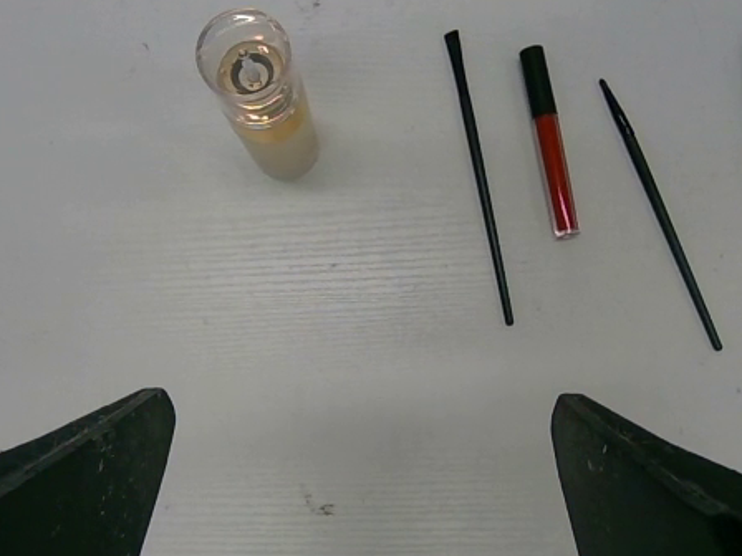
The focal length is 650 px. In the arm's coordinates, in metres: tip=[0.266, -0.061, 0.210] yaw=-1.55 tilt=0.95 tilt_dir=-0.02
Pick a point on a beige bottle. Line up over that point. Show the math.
Beige bottle: at (244, 47)
Going straight down, the gripper lands at: (358, 385)
Gap right in the image: about -0.042 m
Gap up in the image: about 0.125 m
Image right, in the arm's axes = (cos(yaw), sin(yaw)) = (cos(-1.55), sin(-1.55)) = (0.021, -1.000)
Image up, in the arm's axes = (-sin(yaw), cos(yaw)) = (1.000, 0.021)
Move = gap right * image right + gap up * image up = -0.042 * (0.021, -1.000) + 0.125 * (1.000, 0.021) = (0.124, 0.045) m
Target = tip + move = (0.266, -0.061) + (0.124, 0.045) = (0.390, -0.016) m
Length of the move = sqrt(0.124^2 + 0.045^2) = 0.132 m
Lined up to begin with (within 0.02 m)? 0.132 >= 0.02, so no
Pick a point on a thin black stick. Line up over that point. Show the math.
Thin black stick: at (452, 42)
Going straight down, the gripper lands at: (358, 385)
Gap right in the image: about 0.051 m
Gap up in the image: about 0.186 m
Image right, in the arm's axes = (cos(yaw), sin(yaw)) = (cos(-1.55), sin(-1.55)) = (0.021, -1.000)
Image up, in the arm's axes = (-sin(yaw), cos(yaw)) = (1.000, 0.021)
Move = gap right * image right + gap up * image up = 0.051 * (0.021, -1.000) + 0.186 * (1.000, 0.021) = (0.187, -0.047) m
Target = tip + move = (0.266, -0.061) + (0.187, -0.047) = (0.453, -0.108) m
Length of the move = sqrt(0.187^2 + (-0.047)^2) = 0.193 m
Lined up to begin with (within 0.02 m)? 0.193 >= 0.02, so no
